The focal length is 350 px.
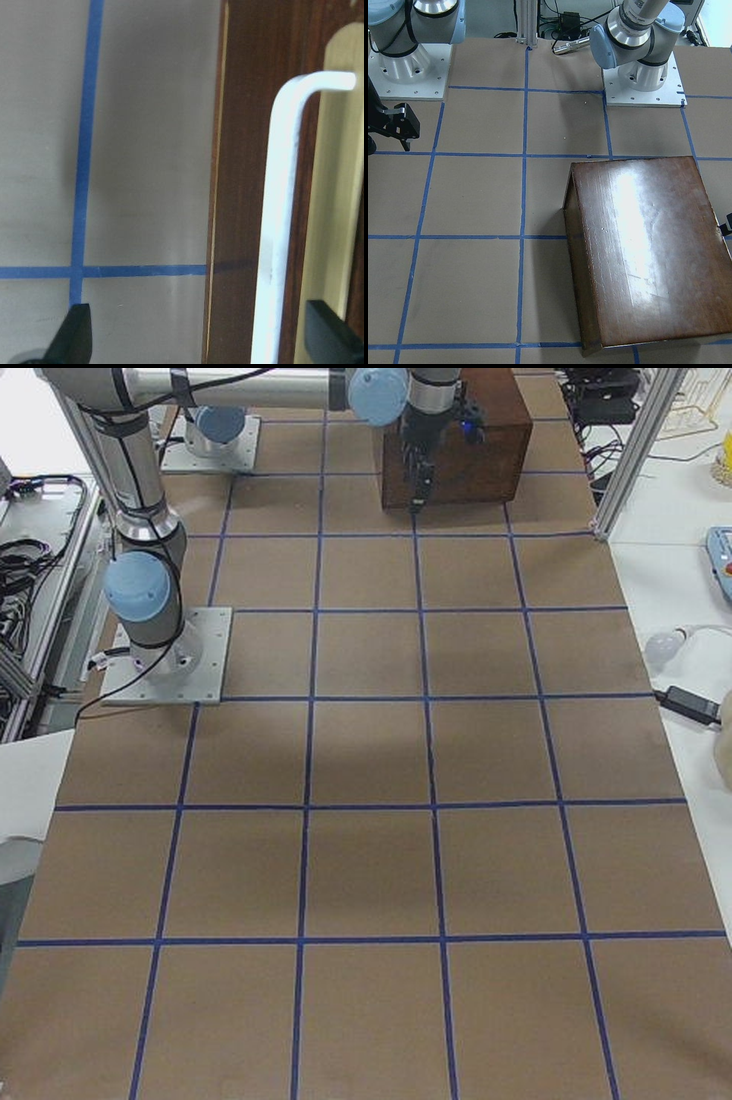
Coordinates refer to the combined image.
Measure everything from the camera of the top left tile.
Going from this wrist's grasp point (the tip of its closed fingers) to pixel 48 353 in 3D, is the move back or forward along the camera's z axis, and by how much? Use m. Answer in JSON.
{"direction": "back", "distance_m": 0.050}

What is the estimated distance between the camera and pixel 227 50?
279mm

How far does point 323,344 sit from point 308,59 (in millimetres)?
137

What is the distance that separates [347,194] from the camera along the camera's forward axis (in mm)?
154

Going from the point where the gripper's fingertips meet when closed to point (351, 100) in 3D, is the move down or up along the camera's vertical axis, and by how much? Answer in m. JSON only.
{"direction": "up", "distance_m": 0.092}

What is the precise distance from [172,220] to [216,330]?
104 mm

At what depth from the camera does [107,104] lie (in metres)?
0.275

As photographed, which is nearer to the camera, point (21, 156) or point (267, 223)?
point (267, 223)

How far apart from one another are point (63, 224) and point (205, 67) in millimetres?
174

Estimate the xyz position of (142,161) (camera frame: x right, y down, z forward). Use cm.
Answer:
(-3.3, -1.7, 29.1)

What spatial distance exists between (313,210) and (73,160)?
7.17 inches

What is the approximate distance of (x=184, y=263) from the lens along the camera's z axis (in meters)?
0.319

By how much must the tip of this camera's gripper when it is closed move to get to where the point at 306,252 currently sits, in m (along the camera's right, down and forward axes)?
(0.057, -0.022, 0.019)

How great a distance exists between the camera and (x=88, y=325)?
0.457 feet

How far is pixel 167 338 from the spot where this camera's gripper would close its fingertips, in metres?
0.188

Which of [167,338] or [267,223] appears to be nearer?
[267,223]

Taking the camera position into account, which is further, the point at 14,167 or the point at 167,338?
the point at 167,338

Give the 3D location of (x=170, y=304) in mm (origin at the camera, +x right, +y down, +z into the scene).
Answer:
(-11, 112, 321)

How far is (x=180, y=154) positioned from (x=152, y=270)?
10.4 cm

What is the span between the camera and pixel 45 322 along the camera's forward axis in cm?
28.8

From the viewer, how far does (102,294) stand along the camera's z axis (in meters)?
0.299

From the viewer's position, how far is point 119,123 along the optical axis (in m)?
0.280

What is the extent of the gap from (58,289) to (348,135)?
0.244 meters

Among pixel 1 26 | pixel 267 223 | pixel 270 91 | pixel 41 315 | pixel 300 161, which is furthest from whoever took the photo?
pixel 41 315

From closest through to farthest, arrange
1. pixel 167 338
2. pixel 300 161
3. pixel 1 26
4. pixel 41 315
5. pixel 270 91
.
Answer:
pixel 300 161 < pixel 270 91 < pixel 1 26 < pixel 41 315 < pixel 167 338

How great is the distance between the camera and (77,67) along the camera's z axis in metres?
0.263

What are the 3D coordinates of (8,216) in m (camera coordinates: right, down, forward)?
(-0.134, 0.027, 0.265)
